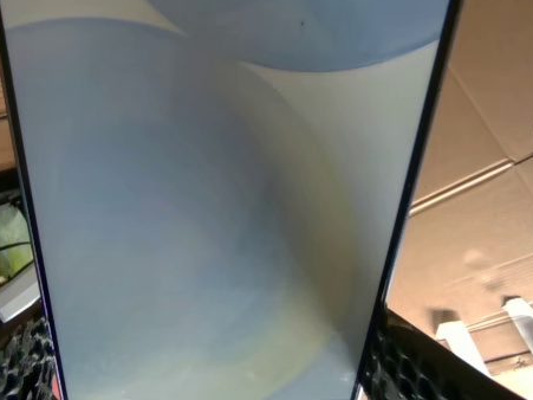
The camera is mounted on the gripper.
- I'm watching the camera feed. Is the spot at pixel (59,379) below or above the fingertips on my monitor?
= below
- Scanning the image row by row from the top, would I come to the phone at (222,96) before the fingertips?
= yes
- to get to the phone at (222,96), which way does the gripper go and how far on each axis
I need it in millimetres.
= right: 2, up: 57, back: 4
